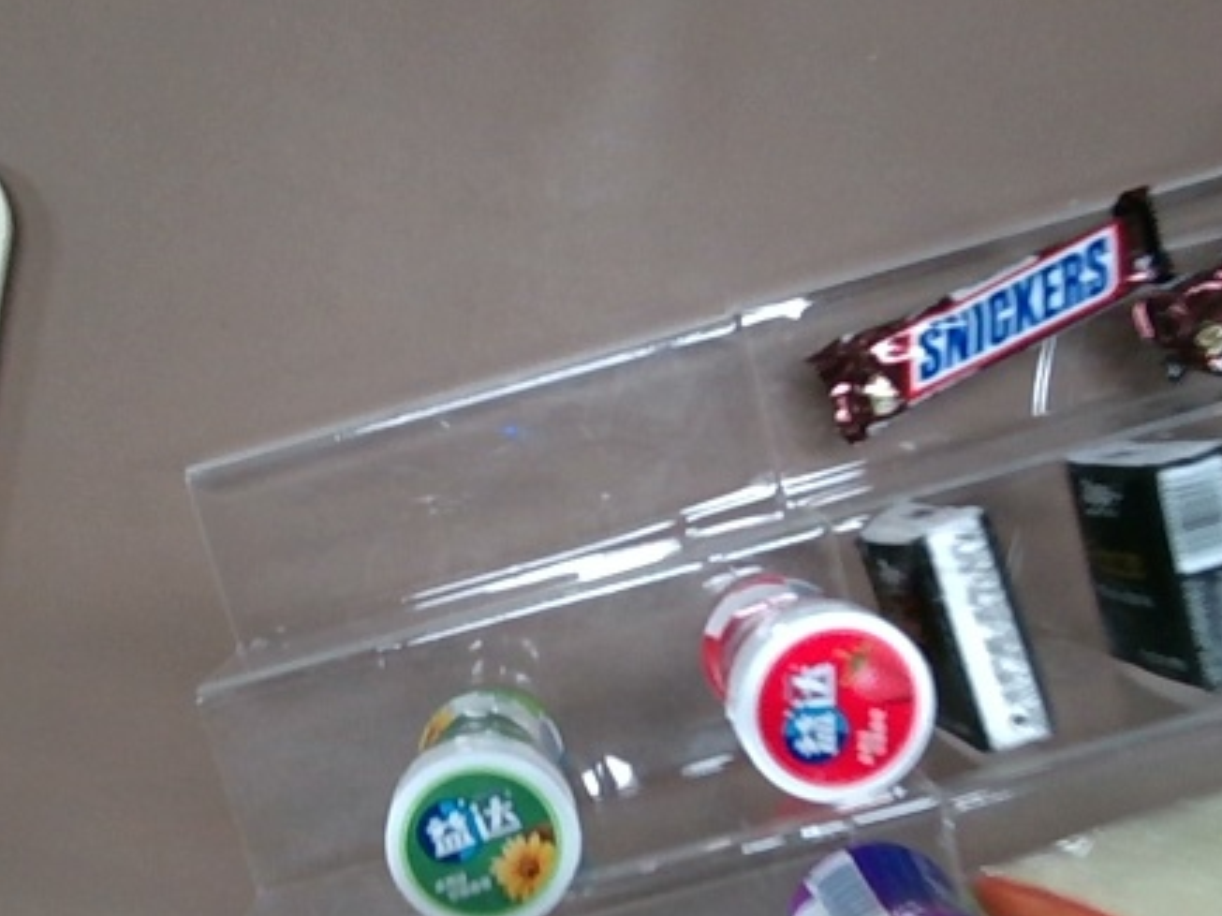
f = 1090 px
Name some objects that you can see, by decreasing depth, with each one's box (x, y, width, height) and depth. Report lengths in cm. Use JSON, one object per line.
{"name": "Snickers bar", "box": [809, 188, 360, 253], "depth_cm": 41.5}
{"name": "black box", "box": [860, 503, 193, 247], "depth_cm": 32.3}
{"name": "red and white bottle", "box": [702, 573, 233, 233], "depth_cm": 30.0}

